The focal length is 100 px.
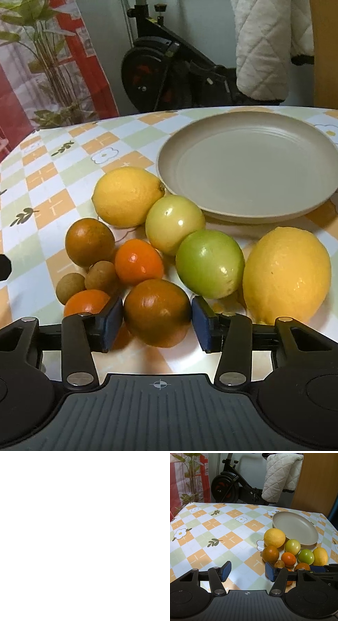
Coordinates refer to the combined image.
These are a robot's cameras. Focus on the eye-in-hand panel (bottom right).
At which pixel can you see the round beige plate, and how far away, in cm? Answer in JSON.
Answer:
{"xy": [295, 527], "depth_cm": 36.2}

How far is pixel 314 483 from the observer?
483 millimetres

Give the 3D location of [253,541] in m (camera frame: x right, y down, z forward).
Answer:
(-0.002, 0.014, 0.290)

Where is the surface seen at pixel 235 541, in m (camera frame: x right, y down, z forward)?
(-0.054, 0.013, 0.281)

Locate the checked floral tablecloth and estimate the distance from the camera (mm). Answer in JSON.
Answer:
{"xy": [218, 535], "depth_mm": 289}

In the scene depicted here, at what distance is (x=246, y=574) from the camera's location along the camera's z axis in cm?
21.1

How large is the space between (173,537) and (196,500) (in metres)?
0.73

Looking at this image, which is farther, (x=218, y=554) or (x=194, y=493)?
(x=194, y=493)

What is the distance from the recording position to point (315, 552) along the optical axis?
236mm

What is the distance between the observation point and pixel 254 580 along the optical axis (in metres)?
0.20

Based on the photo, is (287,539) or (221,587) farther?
(287,539)

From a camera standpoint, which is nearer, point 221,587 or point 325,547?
point 221,587

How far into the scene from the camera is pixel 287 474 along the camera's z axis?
2.081ft

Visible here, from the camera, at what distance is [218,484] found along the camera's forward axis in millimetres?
1090

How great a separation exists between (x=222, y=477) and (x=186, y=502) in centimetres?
56.7

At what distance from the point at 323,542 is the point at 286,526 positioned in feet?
0.60

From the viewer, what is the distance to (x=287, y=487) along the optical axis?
0.73m

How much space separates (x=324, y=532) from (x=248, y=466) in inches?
49.42

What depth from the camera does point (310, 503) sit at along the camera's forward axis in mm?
587
